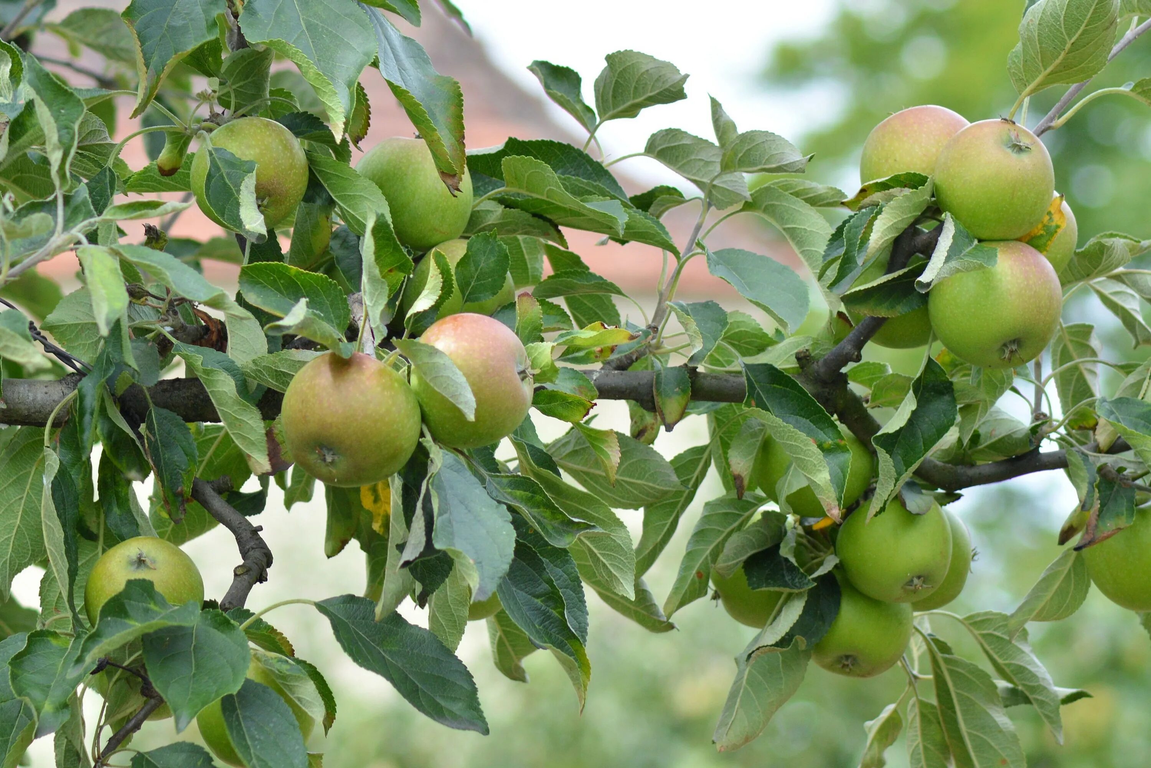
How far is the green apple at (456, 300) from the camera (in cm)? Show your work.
Edges: (402, 295), (515, 295)
Physical span: about 5.4 cm
Apparent span = 515 - 402 = 113 px
Focal length: about 3690 px
Distance from the camera = focal length * physical span / apparent span = 3690 * 5.4 / 113 = 176.3 cm
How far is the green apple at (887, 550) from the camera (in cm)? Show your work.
Edges: (836, 550), (952, 550)
Physical span: about 5.8 cm
Apparent span = 952 - 836 = 116 px
Distance from the camera = focal length * physical span / apparent span = 3690 * 5.8 / 116 = 184.5 cm
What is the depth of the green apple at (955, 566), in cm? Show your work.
Edges: (954, 515), (920, 611)
Physical span: about 5.3 cm
Apparent span = sqrt((954 - 920)^2 + (611 - 515)^2) = 102 px
Distance from the camera = focal length * physical span / apparent span = 3690 * 5.3 / 102 = 191.7 cm
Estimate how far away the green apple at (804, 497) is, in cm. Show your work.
Edges: (752, 472), (874, 472)
Physical span: about 6.1 cm
Apparent span = 874 - 752 = 122 px
Distance from the camera = focal length * physical span / apparent span = 3690 * 6.1 / 122 = 184.5 cm
